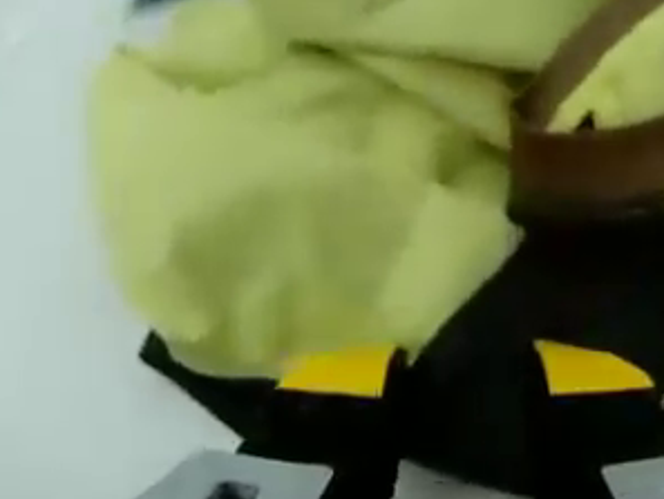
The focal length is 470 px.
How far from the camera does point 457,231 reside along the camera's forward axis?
0.411ft

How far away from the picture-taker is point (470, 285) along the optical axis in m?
0.122

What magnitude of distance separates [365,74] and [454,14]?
35 millimetres

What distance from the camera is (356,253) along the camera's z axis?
127 mm

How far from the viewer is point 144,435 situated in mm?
151

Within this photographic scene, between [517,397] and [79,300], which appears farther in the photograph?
[79,300]

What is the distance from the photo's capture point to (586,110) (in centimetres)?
10.5

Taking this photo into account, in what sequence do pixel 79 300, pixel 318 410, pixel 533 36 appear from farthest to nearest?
1. pixel 79 300
2. pixel 533 36
3. pixel 318 410

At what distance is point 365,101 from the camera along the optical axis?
142 millimetres

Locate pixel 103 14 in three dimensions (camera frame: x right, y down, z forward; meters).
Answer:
(-0.162, -0.139, 0.264)

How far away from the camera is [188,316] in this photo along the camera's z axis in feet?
0.394

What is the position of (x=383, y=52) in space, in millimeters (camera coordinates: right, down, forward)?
(14, -58, 133)

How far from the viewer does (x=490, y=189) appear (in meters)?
0.134

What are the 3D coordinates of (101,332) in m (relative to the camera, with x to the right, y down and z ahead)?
(-0.091, 0.036, 0.169)

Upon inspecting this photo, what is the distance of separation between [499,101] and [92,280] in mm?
169

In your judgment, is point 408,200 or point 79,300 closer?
point 408,200

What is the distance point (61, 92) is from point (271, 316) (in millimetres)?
212

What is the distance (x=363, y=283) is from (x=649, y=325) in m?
0.075

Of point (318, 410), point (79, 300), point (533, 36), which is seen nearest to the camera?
point (318, 410)

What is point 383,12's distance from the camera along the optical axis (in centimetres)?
12.7

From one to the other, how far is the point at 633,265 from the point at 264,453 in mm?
97

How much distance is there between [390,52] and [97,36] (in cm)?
21.8
